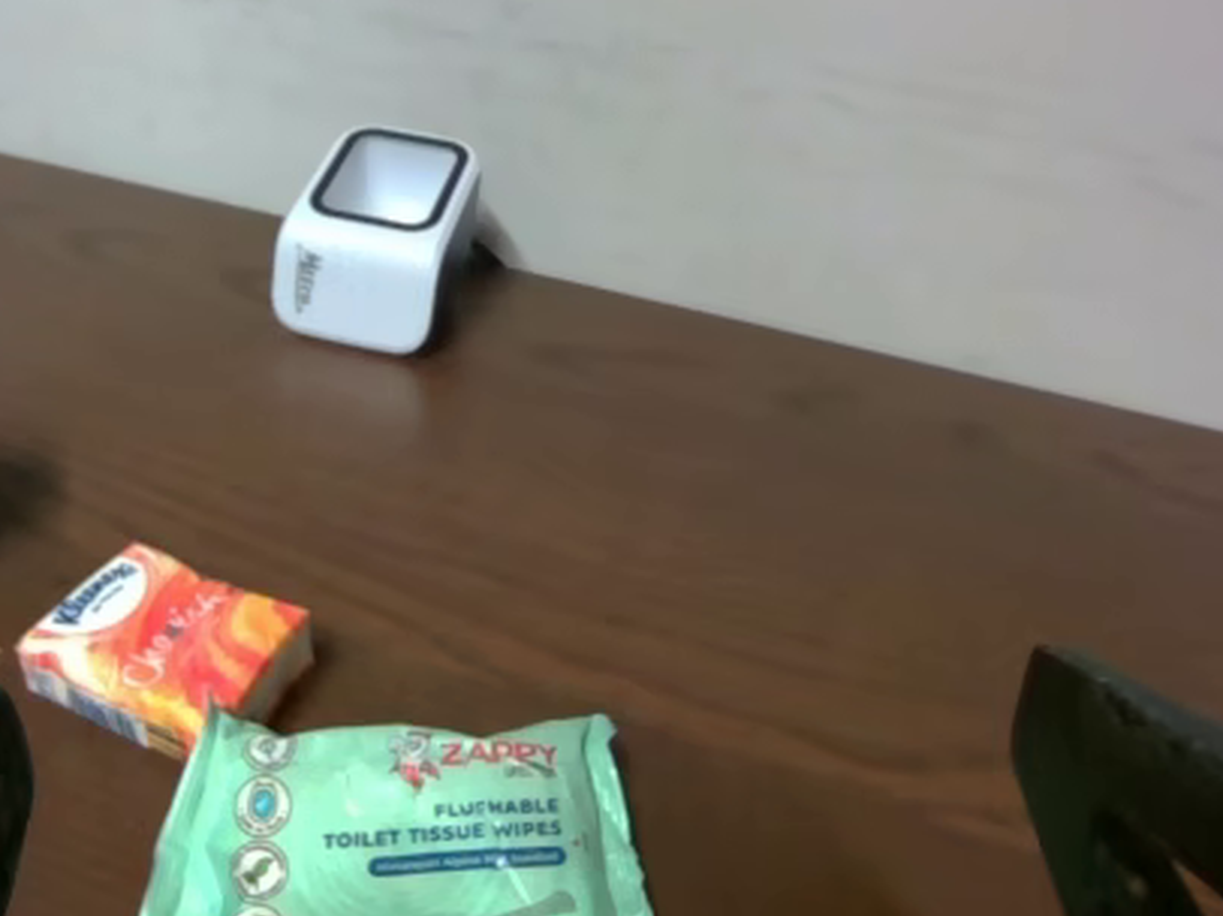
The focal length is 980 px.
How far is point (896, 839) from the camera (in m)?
0.29
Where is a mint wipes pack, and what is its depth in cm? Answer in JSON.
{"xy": [393, 833], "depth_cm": 24.1}
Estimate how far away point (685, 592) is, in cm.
37.9
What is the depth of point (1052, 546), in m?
0.43
